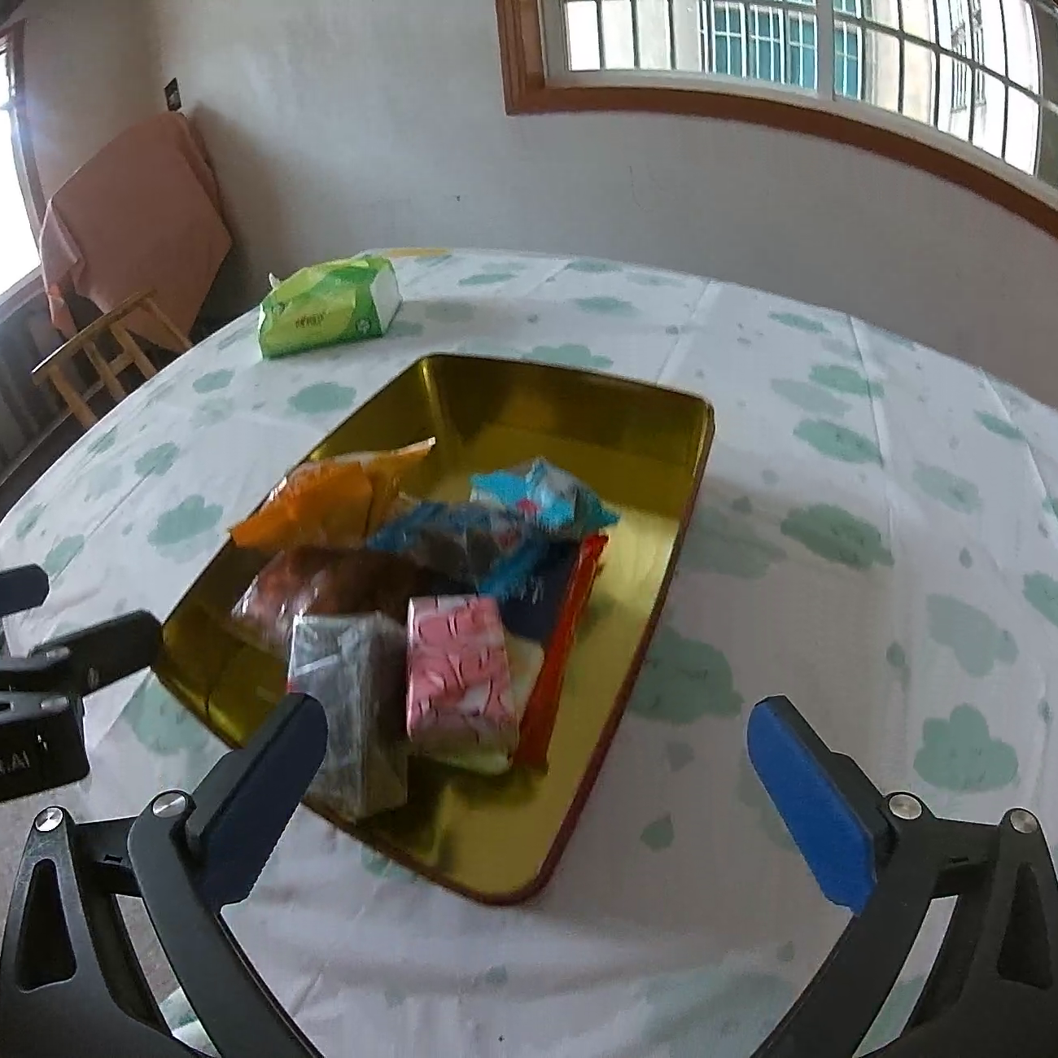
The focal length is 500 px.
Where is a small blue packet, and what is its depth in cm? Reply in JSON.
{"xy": [539, 490], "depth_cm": 17.5}
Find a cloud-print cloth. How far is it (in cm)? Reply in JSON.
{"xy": [929, 556], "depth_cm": 21.9}
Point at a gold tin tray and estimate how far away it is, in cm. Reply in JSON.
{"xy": [490, 839], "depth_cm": 15.6}
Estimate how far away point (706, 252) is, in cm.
97.9
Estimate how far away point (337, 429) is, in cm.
23.6
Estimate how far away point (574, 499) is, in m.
0.175
